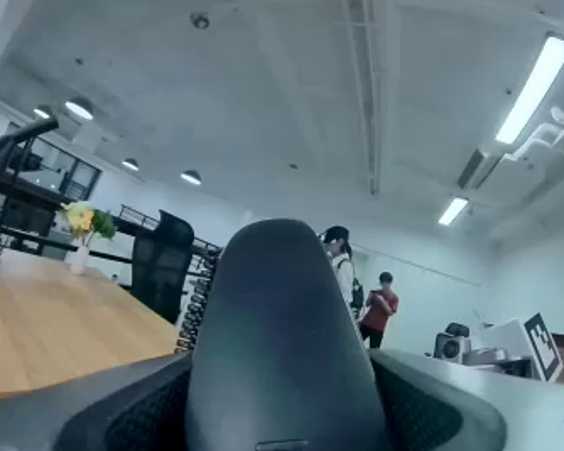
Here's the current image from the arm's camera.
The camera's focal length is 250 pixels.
viewer distance to point x=274, y=105 (feet) ... 11.9
depth to point x=287, y=141 (feet) ... 14.5
Distance (the black telephone at x=279, y=380, point x=274, y=105) (feet) ... 13.2
extra depth of point x=421, y=68 over the black telephone at x=279, y=380 (feet) ... 7.0
Distance (point x=287, y=141, point x=477, y=73) (feet) ... 10.1
